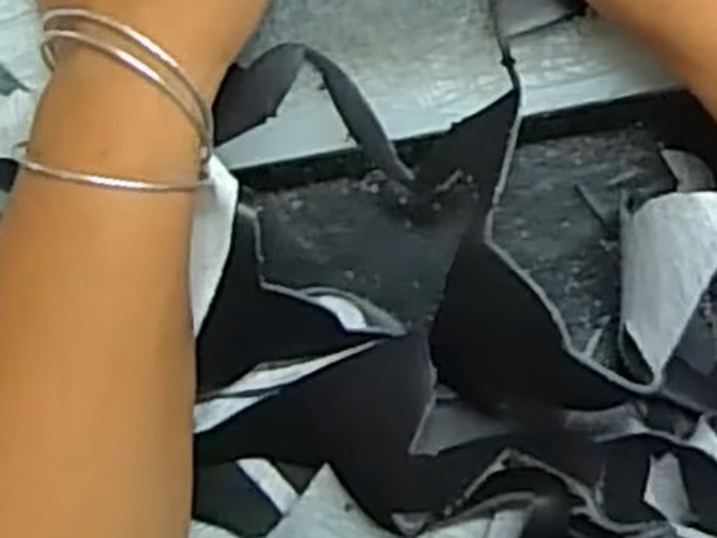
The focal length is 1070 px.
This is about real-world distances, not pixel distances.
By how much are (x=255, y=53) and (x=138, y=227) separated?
0.08m

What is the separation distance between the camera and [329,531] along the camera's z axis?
39.9 centimetres

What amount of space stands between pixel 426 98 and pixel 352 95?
0.03 m

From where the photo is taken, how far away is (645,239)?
0.37 metres

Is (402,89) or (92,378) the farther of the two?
(402,89)

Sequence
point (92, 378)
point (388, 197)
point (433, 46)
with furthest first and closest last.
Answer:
point (388, 197) → point (433, 46) → point (92, 378)

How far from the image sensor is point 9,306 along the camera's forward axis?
0.33 m

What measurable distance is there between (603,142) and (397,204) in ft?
0.27

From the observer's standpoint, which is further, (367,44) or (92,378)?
(367,44)

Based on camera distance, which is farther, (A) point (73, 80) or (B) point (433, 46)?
(B) point (433, 46)

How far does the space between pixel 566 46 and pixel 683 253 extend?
84mm

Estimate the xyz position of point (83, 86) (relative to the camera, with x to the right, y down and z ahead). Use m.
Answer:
(-0.085, -0.057, 0.338)

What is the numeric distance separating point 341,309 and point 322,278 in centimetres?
1.5

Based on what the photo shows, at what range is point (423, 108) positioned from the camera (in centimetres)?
38.0

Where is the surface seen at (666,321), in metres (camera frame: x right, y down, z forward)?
(0.102, 0.017, 0.352)

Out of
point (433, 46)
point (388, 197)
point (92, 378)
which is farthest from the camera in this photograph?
point (388, 197)

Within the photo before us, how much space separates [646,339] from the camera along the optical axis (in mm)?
359

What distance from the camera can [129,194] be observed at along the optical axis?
0.34 m

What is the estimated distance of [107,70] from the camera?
0.34 meters

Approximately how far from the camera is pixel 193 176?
0.35 meters

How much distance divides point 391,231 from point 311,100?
0.07 meters

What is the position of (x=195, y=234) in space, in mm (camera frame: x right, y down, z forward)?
(-56, -12, 371)

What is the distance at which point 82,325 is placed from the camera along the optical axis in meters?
0.33
